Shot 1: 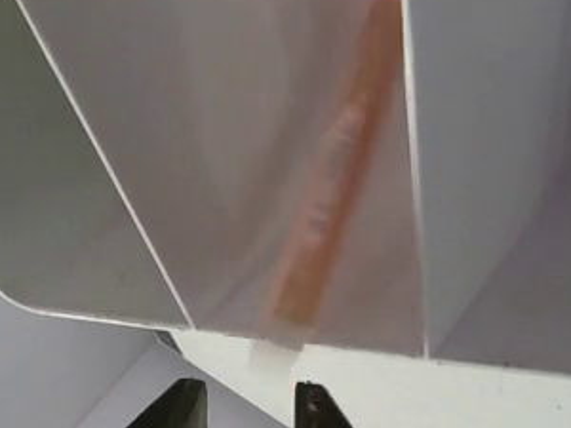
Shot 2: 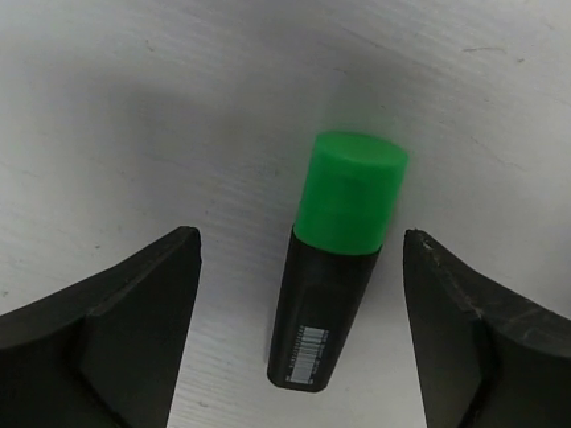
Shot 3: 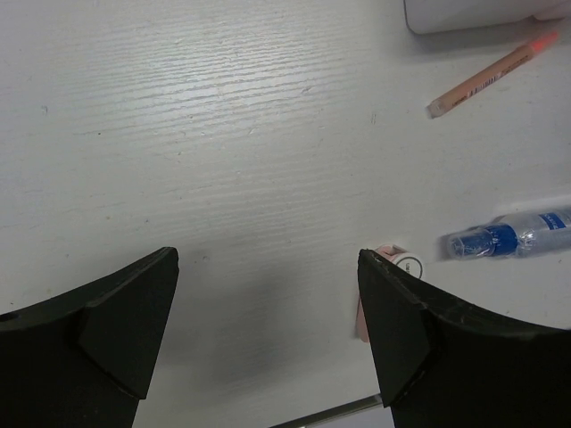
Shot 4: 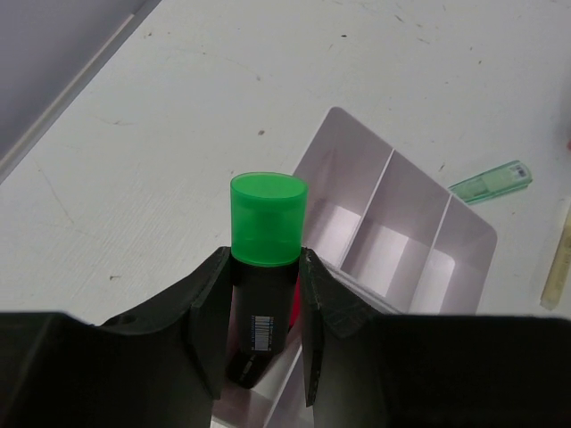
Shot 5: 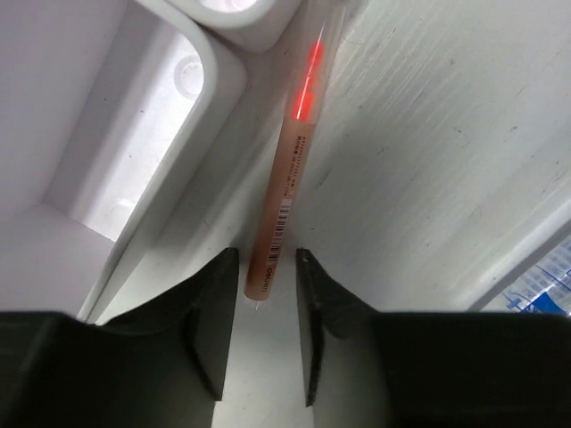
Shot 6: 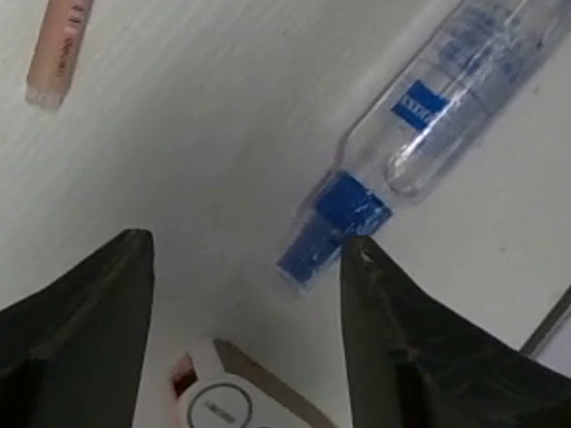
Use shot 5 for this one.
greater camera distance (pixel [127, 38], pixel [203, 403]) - pixel [127, 38]
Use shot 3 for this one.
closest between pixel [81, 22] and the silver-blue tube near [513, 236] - pixel [81, 22]
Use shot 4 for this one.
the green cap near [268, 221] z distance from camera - 4.6 inches
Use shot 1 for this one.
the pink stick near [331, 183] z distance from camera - 7.6 inches
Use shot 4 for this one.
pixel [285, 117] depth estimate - 15.0 inches
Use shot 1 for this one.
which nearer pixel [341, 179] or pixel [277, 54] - pixel [277, 54]
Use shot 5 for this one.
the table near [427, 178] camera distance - 5.5 inches
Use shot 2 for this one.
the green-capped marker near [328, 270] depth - 6.2 inches
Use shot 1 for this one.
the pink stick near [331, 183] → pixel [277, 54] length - 1.7 inches
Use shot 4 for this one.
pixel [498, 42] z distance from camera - 16.2 inches
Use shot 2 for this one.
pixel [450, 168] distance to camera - 5.9 inches
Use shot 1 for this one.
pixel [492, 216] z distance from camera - 6.0 inches
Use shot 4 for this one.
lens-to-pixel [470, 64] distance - 15.8 inches
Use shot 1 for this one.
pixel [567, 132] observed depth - 7.1 inches
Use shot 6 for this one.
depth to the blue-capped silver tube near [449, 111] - 9.1 inches
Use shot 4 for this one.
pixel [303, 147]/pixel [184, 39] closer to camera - pixel [303, 147]
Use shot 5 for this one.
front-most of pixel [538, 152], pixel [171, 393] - pixel [171, 393]
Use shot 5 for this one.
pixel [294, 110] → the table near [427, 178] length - 2.4 inches
